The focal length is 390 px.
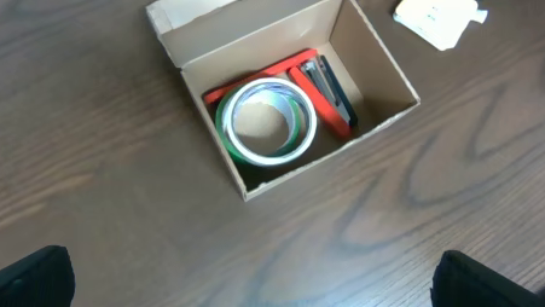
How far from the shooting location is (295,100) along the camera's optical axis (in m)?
0.406

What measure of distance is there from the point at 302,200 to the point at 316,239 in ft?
0.152

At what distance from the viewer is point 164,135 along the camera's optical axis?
0.463 meters

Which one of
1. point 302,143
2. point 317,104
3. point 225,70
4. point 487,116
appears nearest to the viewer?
point 302,143

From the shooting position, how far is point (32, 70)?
1.546 ft

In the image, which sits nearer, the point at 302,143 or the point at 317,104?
the point at 302,143

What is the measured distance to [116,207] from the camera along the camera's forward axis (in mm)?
443

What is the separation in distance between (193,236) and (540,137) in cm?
42.8

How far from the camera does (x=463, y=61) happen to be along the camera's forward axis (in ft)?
1.647

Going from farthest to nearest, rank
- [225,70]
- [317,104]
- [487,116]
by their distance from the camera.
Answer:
[487,116], [317,104], [225,70]

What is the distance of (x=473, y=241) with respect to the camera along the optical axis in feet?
1.500

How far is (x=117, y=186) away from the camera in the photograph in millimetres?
448

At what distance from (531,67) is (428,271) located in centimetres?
29.0

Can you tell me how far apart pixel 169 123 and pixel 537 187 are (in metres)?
0.438

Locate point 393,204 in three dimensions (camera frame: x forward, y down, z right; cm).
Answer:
(46.0, 5.8, 13.7)

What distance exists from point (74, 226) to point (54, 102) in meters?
0.155

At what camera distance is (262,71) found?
462mm

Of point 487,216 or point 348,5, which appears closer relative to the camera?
point 348,5

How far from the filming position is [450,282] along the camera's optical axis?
9.4 cm

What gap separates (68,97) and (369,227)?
392 mm

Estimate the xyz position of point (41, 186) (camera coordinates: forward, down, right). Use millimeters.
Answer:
(444, 39, -270)

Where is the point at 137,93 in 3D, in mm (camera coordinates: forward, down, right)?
(472, -74, -167)
